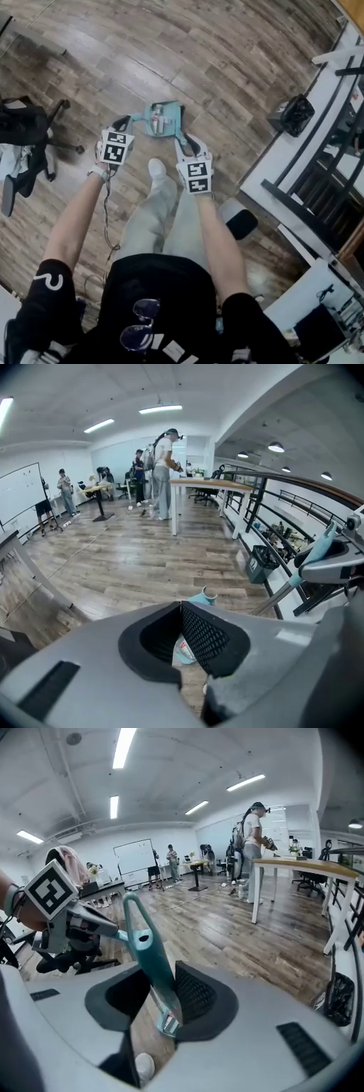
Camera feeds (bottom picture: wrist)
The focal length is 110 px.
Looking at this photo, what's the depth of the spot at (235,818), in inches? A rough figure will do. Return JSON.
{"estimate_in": 133}
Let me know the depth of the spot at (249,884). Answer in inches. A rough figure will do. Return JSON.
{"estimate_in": 65}
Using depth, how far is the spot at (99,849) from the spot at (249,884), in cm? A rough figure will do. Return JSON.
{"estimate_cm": 509}
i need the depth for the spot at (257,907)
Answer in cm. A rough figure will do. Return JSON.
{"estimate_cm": 116}
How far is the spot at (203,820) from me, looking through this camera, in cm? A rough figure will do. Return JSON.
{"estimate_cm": 448}
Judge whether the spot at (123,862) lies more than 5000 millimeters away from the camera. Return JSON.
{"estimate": false}
